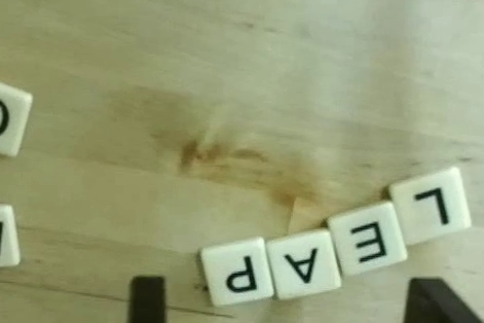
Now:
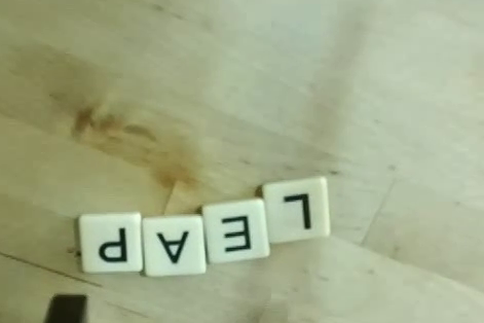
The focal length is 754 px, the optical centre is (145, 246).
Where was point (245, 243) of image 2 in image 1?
[379, 250]
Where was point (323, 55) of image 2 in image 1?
[434, 38]
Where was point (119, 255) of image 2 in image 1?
[248, 284]
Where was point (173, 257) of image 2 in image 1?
[304, 277]
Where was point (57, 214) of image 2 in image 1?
[177, 253]
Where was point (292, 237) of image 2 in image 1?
[430, 235]
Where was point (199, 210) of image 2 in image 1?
[325, 223]
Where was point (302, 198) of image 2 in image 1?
[435, 192]
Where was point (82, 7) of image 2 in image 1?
[170, 41]
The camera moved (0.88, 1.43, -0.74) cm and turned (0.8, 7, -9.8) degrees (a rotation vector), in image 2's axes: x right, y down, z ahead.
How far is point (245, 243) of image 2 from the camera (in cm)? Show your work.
Same point in image 1: (379, 250)
Lens distortion: small
Without the rotation = (379, 250) rotated by (-0.8, -7, 9.8) degrees = (277, 291)
Disparity in y = 291 - 243 = 48 px
Pixels from centre = 291 - 246 = 45 px
Depth = (focal length * move down - pixels from centre * move ahead) / disparity = (754 * 1.43 - 45 * (-0.74)) / 48 = (1078.22 - (-33.3)) / 48 = 1111.52 / 48 = 23.2 cm
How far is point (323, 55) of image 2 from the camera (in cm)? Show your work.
Same point in image 1: (434, 38)
Lens distortion: small
Without the rotation = (434, 38) rotated by (-0.8, -7, 9.8) degrees = (361, 100)
Disparity in y = 100 - 55 = 45 px
Pixels from centre = 100 - 246 = -146 px
Depth = (focal length * move down - pixels from centre * move ahead) / disparity = (754 * 1.43 - (-146) * (-0.74)) / 45 = (1078.22 - 108.04) / 45 = 970.18 / 45 = 21.6 cm
